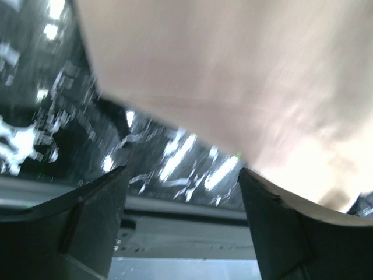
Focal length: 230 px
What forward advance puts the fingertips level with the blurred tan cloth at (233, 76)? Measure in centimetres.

About 2.3 cm.

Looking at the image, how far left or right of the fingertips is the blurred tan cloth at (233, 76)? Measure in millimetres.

Right by 26 mm.

